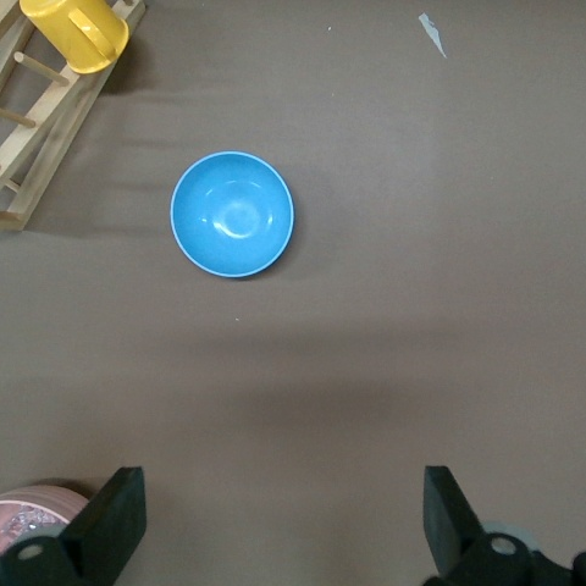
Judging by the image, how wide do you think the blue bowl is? About 13.4 centimeters.
